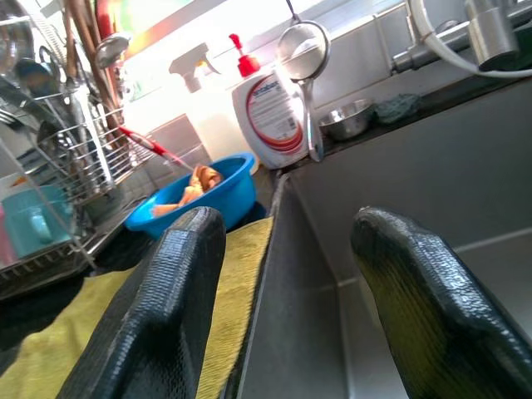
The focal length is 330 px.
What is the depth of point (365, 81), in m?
0.487
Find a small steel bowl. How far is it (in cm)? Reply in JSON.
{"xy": [347, 120], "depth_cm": 44.7}
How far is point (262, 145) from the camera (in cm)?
48.0
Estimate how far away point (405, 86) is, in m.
0.475
